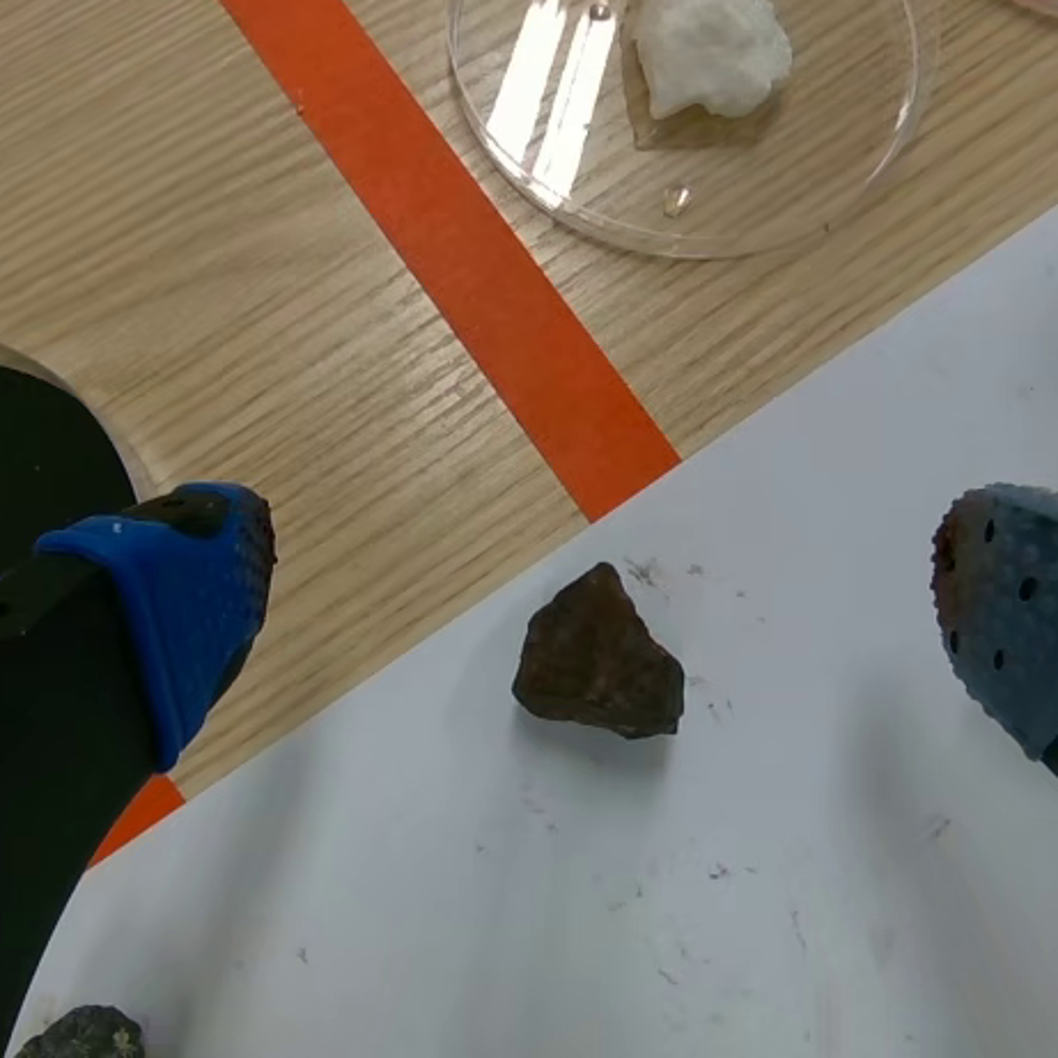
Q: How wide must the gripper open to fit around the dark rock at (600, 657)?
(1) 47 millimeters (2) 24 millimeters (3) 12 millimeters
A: 2
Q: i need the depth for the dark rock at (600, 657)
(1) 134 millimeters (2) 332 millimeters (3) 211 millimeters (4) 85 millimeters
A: 1
